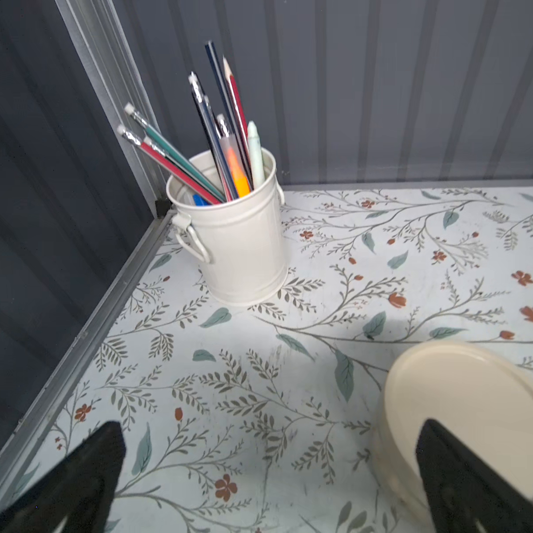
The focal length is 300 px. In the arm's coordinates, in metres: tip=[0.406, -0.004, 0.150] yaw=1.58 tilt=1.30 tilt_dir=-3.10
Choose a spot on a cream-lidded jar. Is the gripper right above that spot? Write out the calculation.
Cream-lidded jar: pixel (474, 415)
Spot straight below the gripper: (298, 520)
Error right in the image: about 0.091 m
Error up in the image: about 0.024 m
Image right, in the arm's axes = (cos(yaw), sin(yaw)) = (cos(1.58), sin(1.58)) = (-0.009, 1.000)
Image up, in the arm's axes = (-sin(yaw), cos(yaw)) = (-1.000, -0.009)
Move = error right * image right + error up * image up = 0.091 * (-0.009, 1.000) + 0.024 * (-1.000, -0.009) = (-0.025, 0.091) m
Target = tip + move = (0.406, -0.004) + (-0.025, 0.091) = (0.381, 0.087) m
Distance to move = sqrt((-0.025)^2 + 0.091^2) = 0.094 m
Lined up (within 0.02 m)? 0.094 >= 0.02, so no
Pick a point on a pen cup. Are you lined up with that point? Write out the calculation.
Pen cup: pixel (235, 249)
Spot straight below the gripper: (298, 520)
Error right in the image: about -0.036 m
Error up in the image: about 0.157 m
Image right, in the arm's axes = (cos(yaw), sin(yaw)) = (cos(1.58), sin(1.58)) = (-0.009, 1.000)
Image up, in the arm's axes = (-sin(yaw), cos(yaw)) = (-1.000, -0.009)
Move = error right * image right + error up * image up = -0.036 * (-0.009, 1.000) + 0.157 * (-1.000, -0.009) = (-0.157, -0.037) m
Target = tip + move = (0.406, -0.004) + (-0.157, -0.037) = (0.249, -0.041) m
Distance to move = sqrt((-0.157)^2 + (-0.037)^2) = 0.161 m
Lined up (within 0.02 m)? 0.161 >= 0.02, so no
